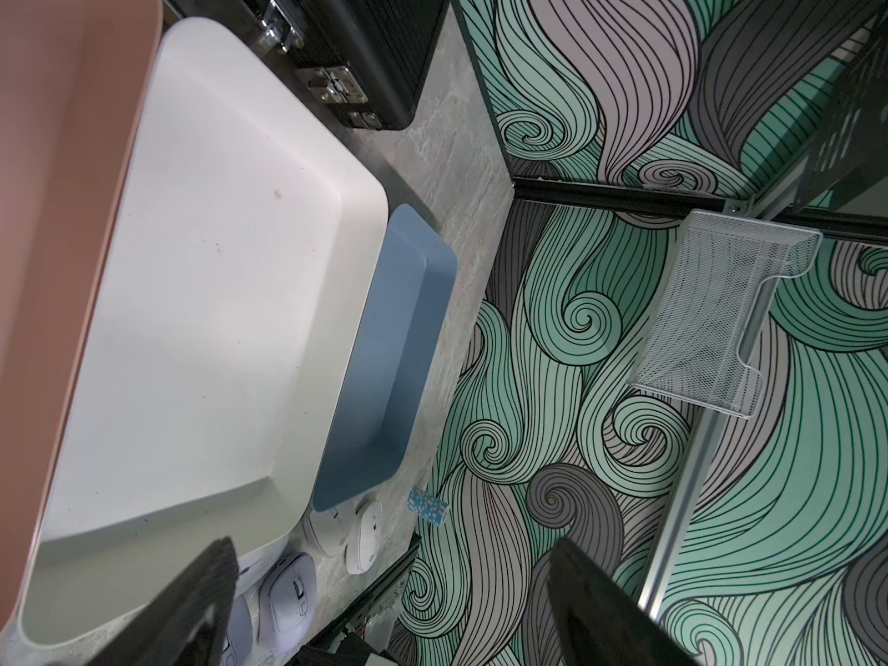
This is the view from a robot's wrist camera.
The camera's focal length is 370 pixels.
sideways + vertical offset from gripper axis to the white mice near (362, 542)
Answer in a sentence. Go 0.038 meters left and 0.358 meters down.
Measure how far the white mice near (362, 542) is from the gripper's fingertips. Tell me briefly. About 0.448 meters straight-line.
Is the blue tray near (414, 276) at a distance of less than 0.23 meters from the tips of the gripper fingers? No
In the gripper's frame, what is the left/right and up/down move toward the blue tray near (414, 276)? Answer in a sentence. Move 0.029 meters right and 0.053 meters down.
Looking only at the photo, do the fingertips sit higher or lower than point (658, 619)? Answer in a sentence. In the photo, the fingertips appear higher than point (658, 619).
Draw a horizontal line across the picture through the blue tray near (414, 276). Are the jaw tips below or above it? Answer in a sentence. The jaw tips appear below the blue tray near (414, 276) in the picture.
